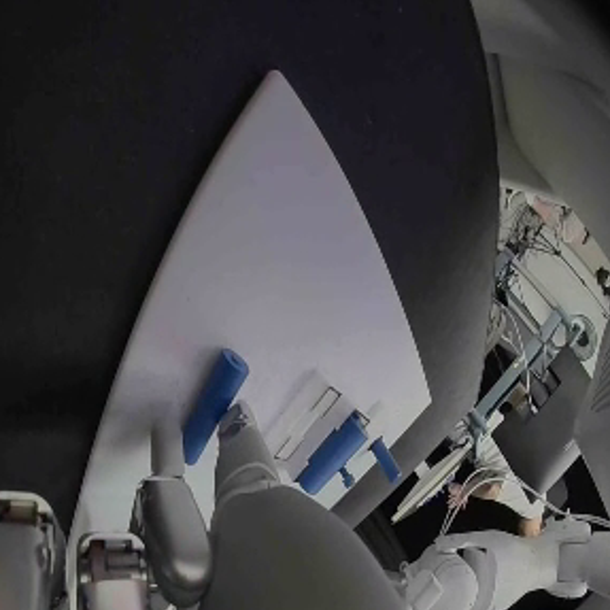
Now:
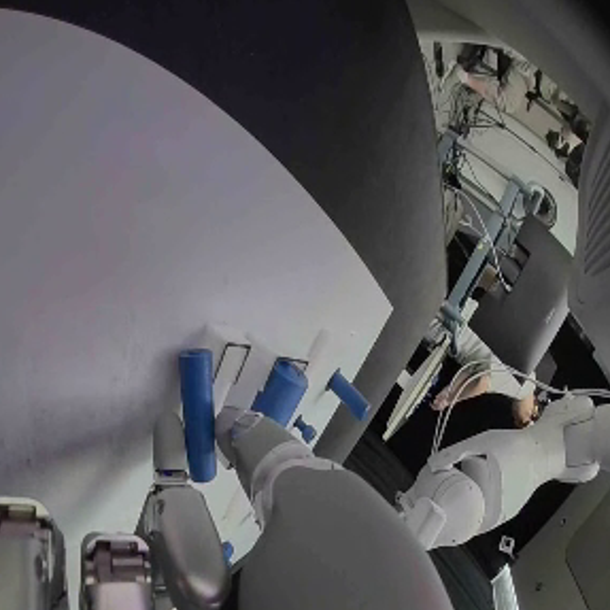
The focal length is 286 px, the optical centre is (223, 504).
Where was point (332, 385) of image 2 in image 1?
[373, 448]
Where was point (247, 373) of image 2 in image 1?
[332, 411]
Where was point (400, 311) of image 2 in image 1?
[436, 405]
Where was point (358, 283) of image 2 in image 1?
[412, 372]
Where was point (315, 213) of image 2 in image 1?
[400, 313]
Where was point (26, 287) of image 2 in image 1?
[241, 287]
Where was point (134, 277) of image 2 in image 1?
[294, 315]
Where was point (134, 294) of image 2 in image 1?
[289, 326]
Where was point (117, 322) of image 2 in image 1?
[274, 339]
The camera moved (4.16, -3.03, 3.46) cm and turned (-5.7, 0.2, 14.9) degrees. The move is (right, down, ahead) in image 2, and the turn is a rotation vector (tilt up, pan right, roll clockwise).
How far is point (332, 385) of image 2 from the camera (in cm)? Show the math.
Match in image 1: (373, 448)
Lens distortion: too large to triangulate
Estimated depth ≈ 24.2 cm
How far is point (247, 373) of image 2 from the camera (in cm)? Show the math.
Match in image 1: (332, 411)
Lens distortion: too large to triangulate
Estimated depth ≈ 13.5 cm
